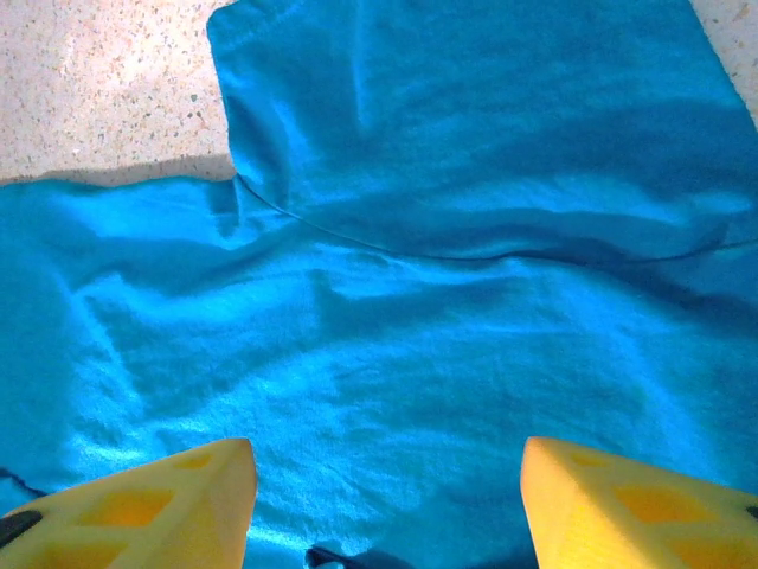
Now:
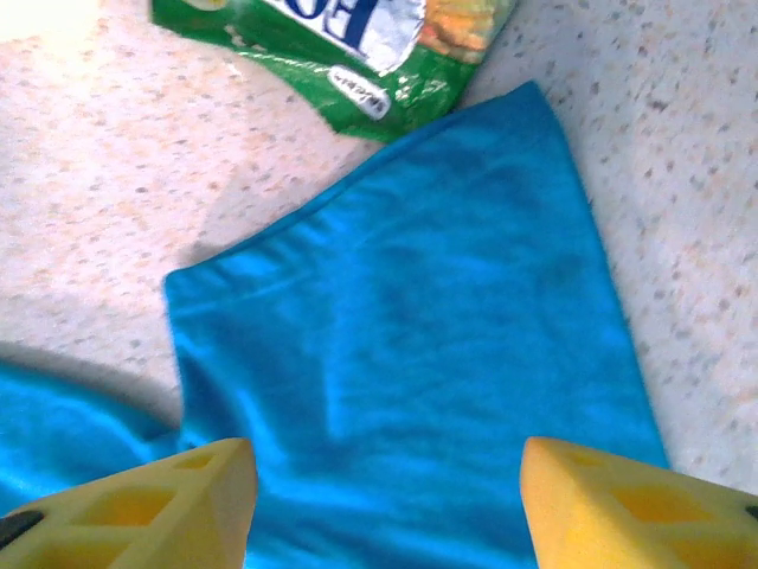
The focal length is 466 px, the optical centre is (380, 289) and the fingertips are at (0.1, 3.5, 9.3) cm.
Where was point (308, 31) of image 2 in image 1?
out of view
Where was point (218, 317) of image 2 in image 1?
[256, 45]
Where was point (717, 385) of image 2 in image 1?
out of view
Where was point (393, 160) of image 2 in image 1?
out of view
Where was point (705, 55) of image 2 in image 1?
out of view
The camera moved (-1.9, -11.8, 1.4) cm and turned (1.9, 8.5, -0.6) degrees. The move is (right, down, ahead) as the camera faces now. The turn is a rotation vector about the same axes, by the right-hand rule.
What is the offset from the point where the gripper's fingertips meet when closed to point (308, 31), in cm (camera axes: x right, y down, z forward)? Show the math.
In image 1: out of view, so can't triangulate
Depth by eye ≈ 14.9 cm
Right of the camera = (x − centre x) × depth ÷ focal length = (308 − 380) × 14.9 ÷ 466 = -2.3 cm
Down from the camera = (y − centre y) × depth ÷ focal length = (31 − 289) × 14.9 ÷ 466 = -8.2 cm
Offset = (right, down, depth) − fingertips = (-2.3, -8.2, 14.9) − (0.1, 3.5, 9.3) = (-2.4, -11.7, 5.6) cm
Between the fingers? no
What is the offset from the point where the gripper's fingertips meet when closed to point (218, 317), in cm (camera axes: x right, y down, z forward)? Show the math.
In image 1: (256, 45)
Lens distortion: small
Corrected for the turn = (256, 45) rotated by (-1.9, -8.5, 0.6) degrees = (184, 51)
Disparity in y = 51 − 317 = -266 px
Pixels from centre = 51 − 289 = -238 px
Depth = (focal length × move down − pixels from centre × move ahead) ÷ disparity = (466 × (-11.8) − (-238) × 1.4) ÷ (-266) = (-5498.8 − (-333.2)) ÷ (-266) = -5165.6 ÷ (-266) = 19.4 cm
Right of the camera = (x − centre x) × depth ÷ focal length = (218 − 380) × 19.4 ÷ 466 = -6.7 cm
Down from the camera = (y − centre y) × depth ÷ focal length = (317 − 289) × 19.4 ÷ 466 = 1.2 cm
Offset = (right, down, depth) − fingertips = (-6.7, 1.2, 19.4) − (0.1, 3.5, 9.3) = (-6.8, -2.3, 10.1) cm
Between the fingers? no
